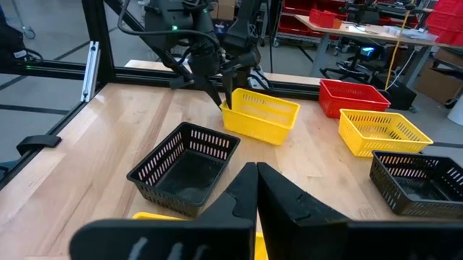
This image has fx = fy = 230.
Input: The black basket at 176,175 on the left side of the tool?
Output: yes
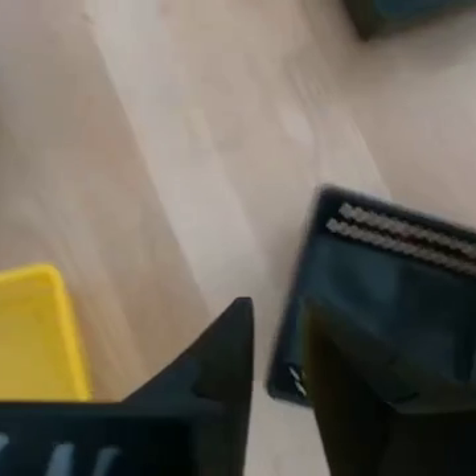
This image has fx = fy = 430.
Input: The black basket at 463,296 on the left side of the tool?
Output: no
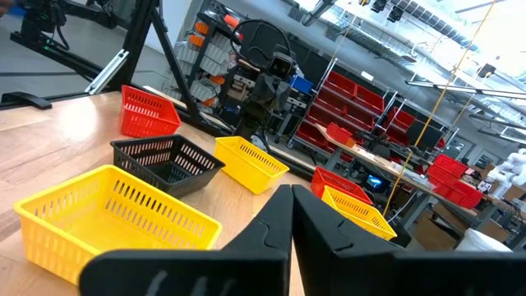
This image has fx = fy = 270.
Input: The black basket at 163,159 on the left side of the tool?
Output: yes
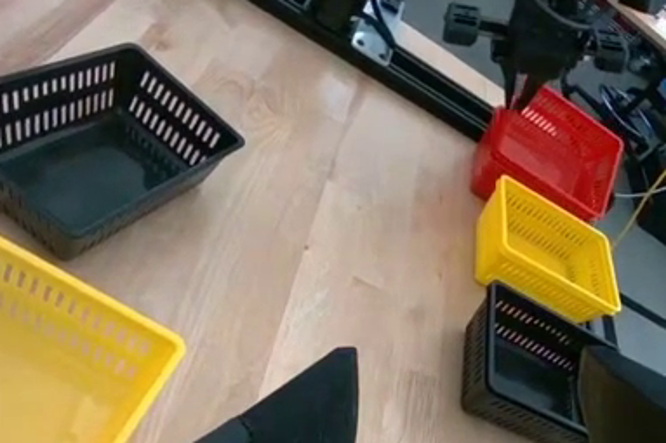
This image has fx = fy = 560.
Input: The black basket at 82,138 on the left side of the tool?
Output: yes
